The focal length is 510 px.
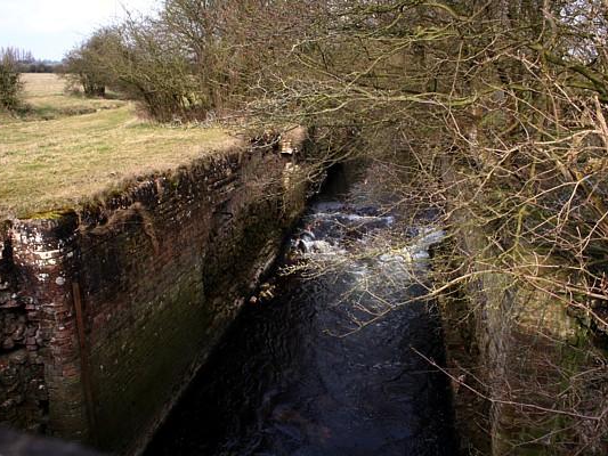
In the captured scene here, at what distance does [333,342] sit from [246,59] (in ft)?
25.5

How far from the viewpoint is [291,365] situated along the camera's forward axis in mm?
9310

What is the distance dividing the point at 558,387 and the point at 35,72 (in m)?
61.9

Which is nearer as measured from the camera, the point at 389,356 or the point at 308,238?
the point at 389,356

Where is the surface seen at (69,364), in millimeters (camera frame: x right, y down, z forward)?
(-2625, 1522, 5648)

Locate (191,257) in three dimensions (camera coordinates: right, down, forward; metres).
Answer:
(-2.01, 0.52, 9.05)

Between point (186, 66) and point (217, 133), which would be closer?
point (217, 133)

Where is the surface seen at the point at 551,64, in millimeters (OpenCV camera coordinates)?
(2989, -1978, 6208)

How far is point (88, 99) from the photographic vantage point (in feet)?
101

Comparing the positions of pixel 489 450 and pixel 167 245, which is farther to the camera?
pixel 167 245

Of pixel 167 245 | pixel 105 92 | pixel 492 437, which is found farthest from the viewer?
pixel 105 92

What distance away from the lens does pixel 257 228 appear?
13.2 meters

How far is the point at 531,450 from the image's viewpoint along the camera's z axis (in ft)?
18.4

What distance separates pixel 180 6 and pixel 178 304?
37.8 ft

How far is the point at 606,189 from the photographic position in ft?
20.8

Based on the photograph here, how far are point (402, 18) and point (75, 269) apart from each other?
19.2 ft

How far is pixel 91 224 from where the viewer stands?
19.8ft

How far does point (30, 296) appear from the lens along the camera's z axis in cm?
545

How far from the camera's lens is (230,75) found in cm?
1428

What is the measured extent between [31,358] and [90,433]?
1142 millimetres

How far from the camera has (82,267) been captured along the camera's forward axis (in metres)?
5.77

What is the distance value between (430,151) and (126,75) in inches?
478

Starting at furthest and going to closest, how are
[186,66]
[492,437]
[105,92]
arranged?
[105,92] > [186,66] > [492,437]
